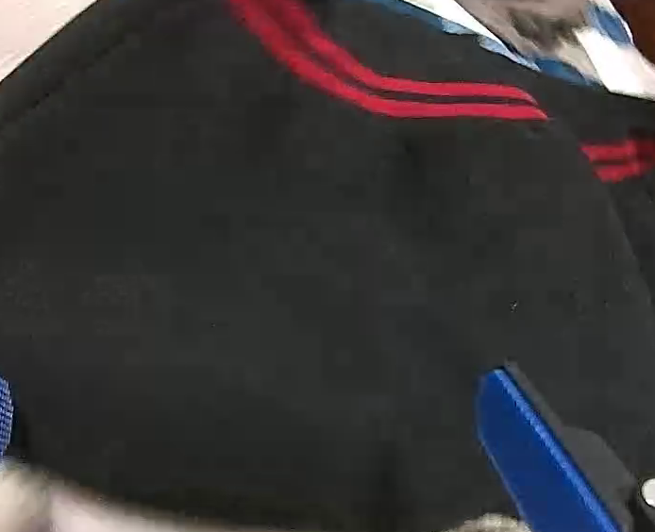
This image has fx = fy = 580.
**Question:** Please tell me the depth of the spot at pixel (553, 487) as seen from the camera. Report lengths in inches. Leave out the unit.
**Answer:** 3.6

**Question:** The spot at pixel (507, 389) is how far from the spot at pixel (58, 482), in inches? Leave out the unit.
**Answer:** 6.3

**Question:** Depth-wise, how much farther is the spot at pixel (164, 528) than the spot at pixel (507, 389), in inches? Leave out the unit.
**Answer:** 3.3

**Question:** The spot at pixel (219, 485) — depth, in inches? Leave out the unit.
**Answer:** 7.9

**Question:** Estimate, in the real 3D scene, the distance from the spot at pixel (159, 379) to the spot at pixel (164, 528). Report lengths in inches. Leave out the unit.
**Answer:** 2.3

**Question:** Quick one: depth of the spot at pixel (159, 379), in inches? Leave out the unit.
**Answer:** 7.8

